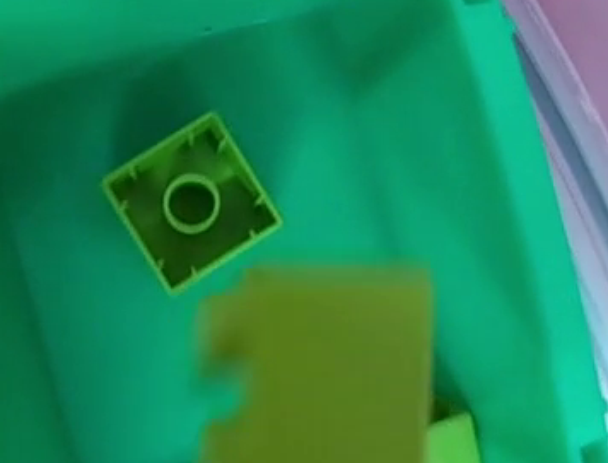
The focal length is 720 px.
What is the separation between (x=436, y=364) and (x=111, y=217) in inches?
3.67

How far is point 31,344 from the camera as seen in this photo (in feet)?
0.558

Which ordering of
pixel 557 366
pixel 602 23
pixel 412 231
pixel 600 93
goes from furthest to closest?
1. pixel 600 93
2. pixel 602 23
3. pixel 412 231
4. pixel 557 366

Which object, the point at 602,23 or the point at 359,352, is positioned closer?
the point at 359,352

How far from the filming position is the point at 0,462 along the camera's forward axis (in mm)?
113

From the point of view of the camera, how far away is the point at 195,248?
172 millimetres

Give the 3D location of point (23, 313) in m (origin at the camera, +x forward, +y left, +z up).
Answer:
(0.170, 0.070, -0.019)

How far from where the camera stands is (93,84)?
0.608 ft

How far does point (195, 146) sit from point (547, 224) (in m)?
0.086

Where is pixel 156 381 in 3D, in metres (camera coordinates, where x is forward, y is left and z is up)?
(0.184, 0.039, -0.039)

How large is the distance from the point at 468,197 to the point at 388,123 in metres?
0.041

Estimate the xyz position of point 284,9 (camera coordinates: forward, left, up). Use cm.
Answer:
(18.4, 0.5, 5.9)

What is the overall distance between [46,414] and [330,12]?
0.128m

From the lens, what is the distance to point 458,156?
0.141 meters

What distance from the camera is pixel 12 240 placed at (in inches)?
7.03

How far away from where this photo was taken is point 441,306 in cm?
17.2

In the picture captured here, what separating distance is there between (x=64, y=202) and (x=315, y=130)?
69 millimetres

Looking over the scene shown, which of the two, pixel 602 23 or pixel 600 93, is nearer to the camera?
pixel 602 23

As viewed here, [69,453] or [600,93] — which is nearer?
[69,453]

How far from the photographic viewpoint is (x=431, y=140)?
0.151m

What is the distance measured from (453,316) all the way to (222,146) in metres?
0.067

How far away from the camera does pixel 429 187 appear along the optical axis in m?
0.160

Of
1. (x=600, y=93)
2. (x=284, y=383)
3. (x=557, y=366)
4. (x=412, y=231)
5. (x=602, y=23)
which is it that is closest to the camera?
(x=284, y=383)
